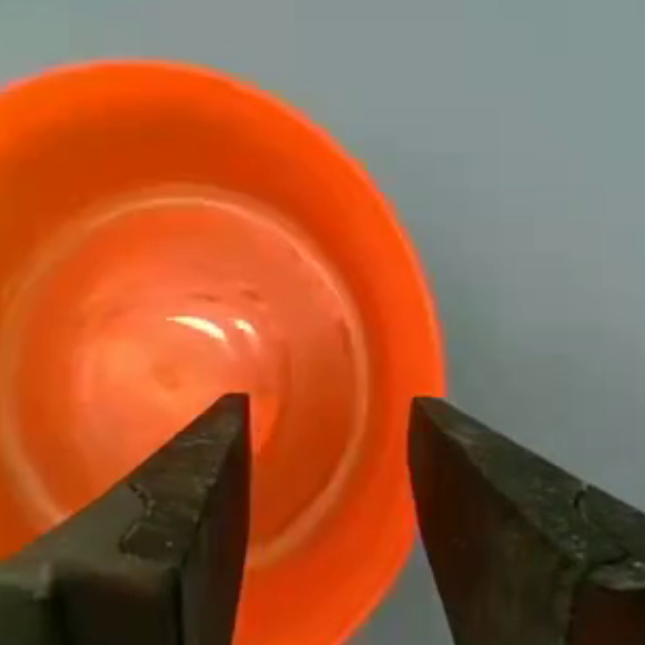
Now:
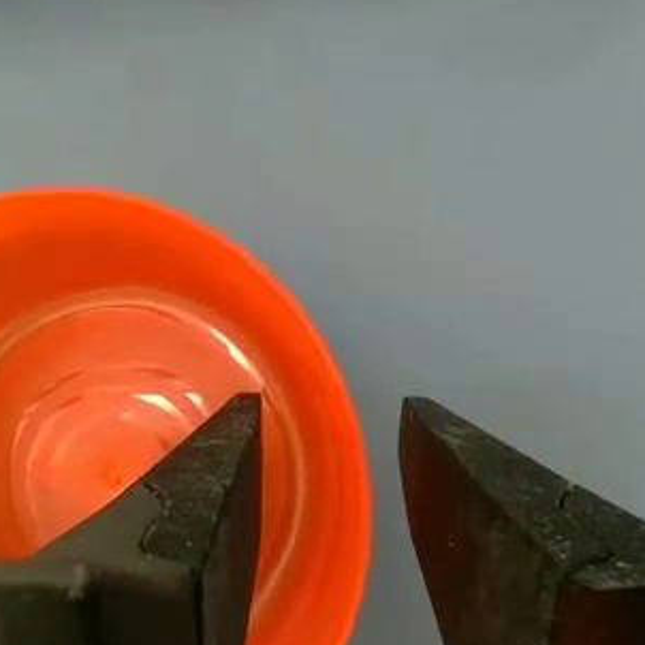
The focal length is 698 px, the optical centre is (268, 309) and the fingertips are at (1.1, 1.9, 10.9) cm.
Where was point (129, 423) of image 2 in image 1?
[190, 337]
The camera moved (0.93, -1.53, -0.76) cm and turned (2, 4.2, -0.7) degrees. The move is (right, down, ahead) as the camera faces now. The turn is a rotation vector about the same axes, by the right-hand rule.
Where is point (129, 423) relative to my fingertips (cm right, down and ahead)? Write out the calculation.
Match in image 1: (190, 337)
Lens distortion: small
Corrected for the turn = (190, 337) rotated by (-2, -4.2, 0.7) degrees = (137, 361)
Parallax in y = 361 − 423 = -62 px
Pixels from centre = 361 − 309 = 52 px
Depth = (focal length × move down − pixels from centre × move ahead) ÷ parallax = (698 × (-1.53) − 52 × (-0.76)) ÷ (-62) = (-1067.94 − (-39.52)) ÷ (-62) = -1028.42 ÷ (-62) = 16.6 cm
Right of the camera = (x − centre x) × depth ÷ focal length = (129 − 268) × 16.6 ÷ 698 = -3.3 cm
Down from the camera = (y − centre y) × depth ÷ focal length = (423 − 309) × 16.6 ÷ 698 = 2.7 cm
From the fingertips = (right, down, depth) − fingertips = (-3.3, 2.7, 16.6) − (1.1, 1.9, 10.9) = (-4.4, 0.8, 5.7) cm
Would the fingertips close on that exact spot? no
